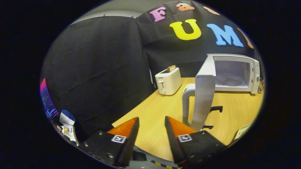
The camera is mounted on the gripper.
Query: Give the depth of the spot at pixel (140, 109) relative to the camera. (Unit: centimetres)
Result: Approx. 45.0 cm
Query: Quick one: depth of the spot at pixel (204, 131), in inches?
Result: Approx. 2.5 in
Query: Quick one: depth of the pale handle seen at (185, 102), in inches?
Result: Approx. 6.3 in
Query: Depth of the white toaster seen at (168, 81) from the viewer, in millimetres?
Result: Approx. 474 mm
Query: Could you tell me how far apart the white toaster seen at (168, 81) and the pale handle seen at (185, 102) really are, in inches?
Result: Approx. 12.9 in
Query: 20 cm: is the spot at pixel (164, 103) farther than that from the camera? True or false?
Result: True
